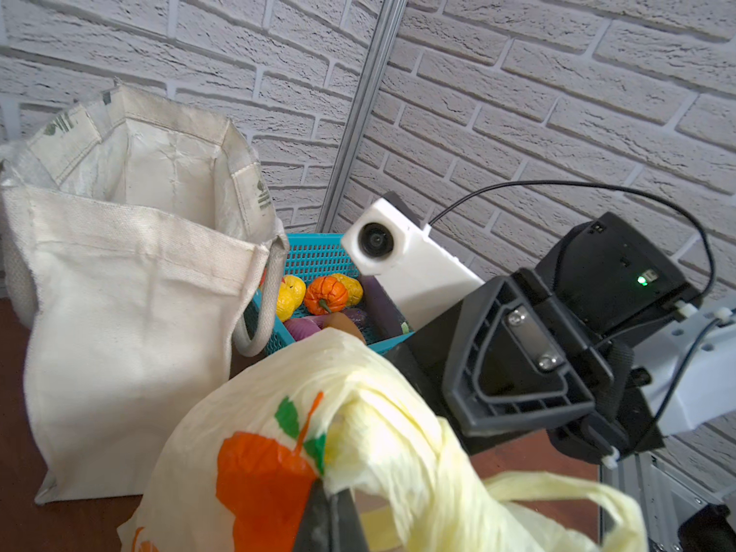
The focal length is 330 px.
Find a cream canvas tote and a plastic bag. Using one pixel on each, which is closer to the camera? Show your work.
Cream canvas tote: pixel (134, 304), depth: about 21.0 cm
Plastic bag: pixel (266, 482), depth: about 9.3 cm
Compare the depths: 9.3 < 21.0
Closer: plastic bag
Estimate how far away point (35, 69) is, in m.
0.352
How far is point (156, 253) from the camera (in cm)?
19.5
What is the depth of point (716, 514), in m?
0.304
